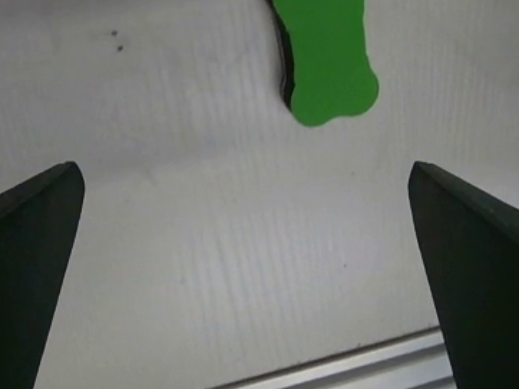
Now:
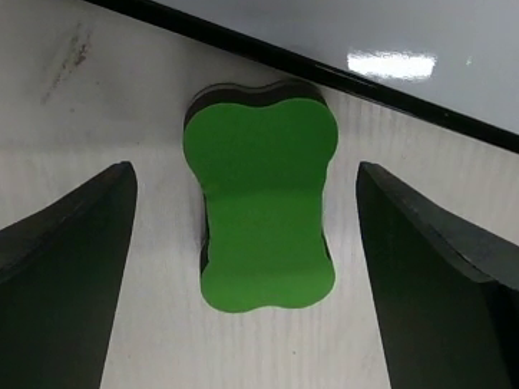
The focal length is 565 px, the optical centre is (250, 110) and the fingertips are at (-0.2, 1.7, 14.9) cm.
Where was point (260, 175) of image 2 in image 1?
[320, 15]
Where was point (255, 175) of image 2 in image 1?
[317, 16]
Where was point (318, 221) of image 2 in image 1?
[363, 42]
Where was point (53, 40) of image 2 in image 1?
out of view
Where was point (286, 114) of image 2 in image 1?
out of view
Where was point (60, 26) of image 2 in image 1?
out of view
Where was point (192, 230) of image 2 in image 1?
[272, 77]
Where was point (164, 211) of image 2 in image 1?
[252, 67]
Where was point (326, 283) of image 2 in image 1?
[373, 91]
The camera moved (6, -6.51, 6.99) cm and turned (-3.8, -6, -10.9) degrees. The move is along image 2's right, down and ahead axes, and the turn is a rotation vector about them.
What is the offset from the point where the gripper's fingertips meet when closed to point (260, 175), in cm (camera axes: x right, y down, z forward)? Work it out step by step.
Same point in image 1: (320, 15)
Lens distortion: small
Without the rotation = (320, 15) rotated by (3.8, 6, 10.9) degrees = (403, -5)
Parallax in y = -5 − 175 = -180 px
Pixels from centre = -5 − 110 = -115 px
Depth = (focal length × move down − pixels from centre × move ahead) ÷ parallax = (565 × (-6.51) − (-115) × 6.99) ÷ (-180) = (-3678.15 − (-803.85)) ÷ (-180) = -2874.3 ÷ (-180) = 16.0 cm
Right of the camera = (x − centre x) × depth ÷ focal length = (260 − 250) × 16.0 ÷ 565 = 0.3 cm
Down from the camera = (y − centre y) × depth ÷ focal length = (175 − 110) × 16.0 ÷ 565 = 1.8 cm
From the fingertips = (right, down, depth) − fingertips = (0.3, 1.8, 16.0) − (-0.2, 1.7, 14.9) = (0.5, 0.1, 1.1) cm
Would closing now pinch that exact spot? maybe
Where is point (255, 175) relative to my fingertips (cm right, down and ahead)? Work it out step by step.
Same point in image 1: (317, 16)
Lens distortion: small
Without the rotation = (317, 16) rotated by (3.8, 6, 10.9) degrees = (400, -4)
Parallax in y = -4 − 175 = -179 px
Pixels from centre = -4 − 110 = -114 px
Depth = (focal length × move down − pixels from centre × move ahead) ÷ parallax = (565 × (-6.51) − (-114) × 6.99) ÷ (-179) = (-3678.15 − (-796.86)) ÷ (-179) = -2881.29 ÷ (-179) = 16.1 cm
Right of the camera = (x − centre x) × depth ÷ focal length = (255 − 250) × 16.1 ÷ 565 = 0.1 cm
Down from the camera = (y − centre y) × depth ÷ focal length = (175 − 110) × 16.1 ÷ 565 = 1.9 cm
From the fingertips = (right, down, depth) − fingertips = (0.1, 1.9, 16.1) − (-0.2, 1.7, 14.9) = (0.3, 0.2, 1.2) cm
Would closing now pinch that exact spot? maybe
